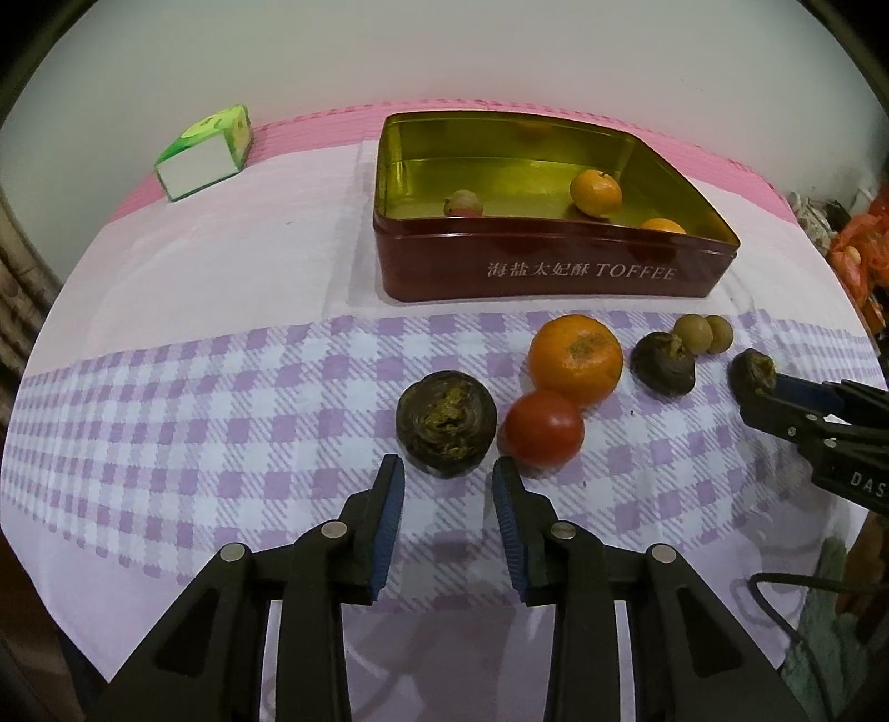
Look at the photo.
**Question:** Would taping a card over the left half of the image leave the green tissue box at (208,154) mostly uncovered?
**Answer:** no

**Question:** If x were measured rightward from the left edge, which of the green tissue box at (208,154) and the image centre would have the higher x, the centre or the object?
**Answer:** the centre

